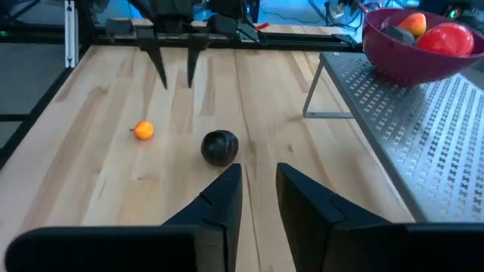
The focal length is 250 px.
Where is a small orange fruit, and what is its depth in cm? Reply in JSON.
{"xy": [144, 130], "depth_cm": 41.6}
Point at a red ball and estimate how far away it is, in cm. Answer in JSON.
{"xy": [446, 38], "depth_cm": 28.7}
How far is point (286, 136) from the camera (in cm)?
46.3
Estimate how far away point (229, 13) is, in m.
0.597
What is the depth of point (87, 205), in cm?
33.6
